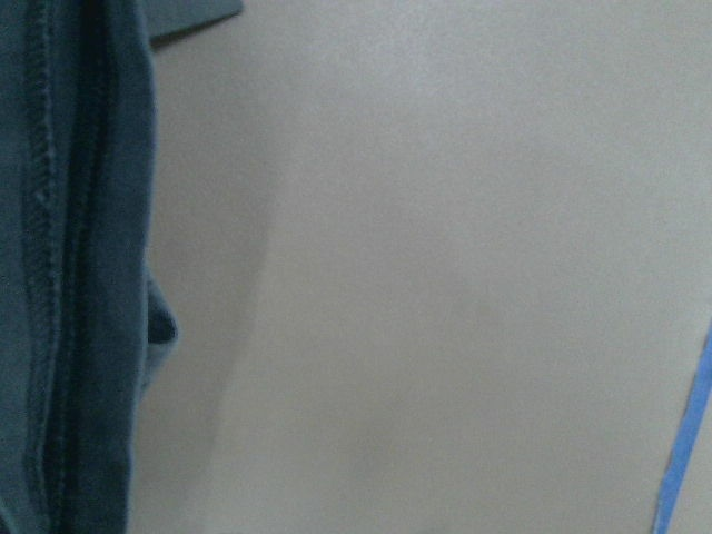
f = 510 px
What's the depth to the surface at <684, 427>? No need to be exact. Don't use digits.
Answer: Two hundred six millimetres.
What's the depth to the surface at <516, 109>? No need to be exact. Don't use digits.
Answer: One hundred seventy-six millimetres.
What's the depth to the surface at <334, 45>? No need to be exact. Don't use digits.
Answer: One hundred sixty millimetres.
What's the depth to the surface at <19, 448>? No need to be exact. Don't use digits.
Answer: One hundred forty-four millimetres.
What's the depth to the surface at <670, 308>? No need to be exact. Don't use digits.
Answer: One hundred ninety-nine millimetres.
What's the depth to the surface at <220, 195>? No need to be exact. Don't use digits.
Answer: One hundred fifty-seven millimetres.
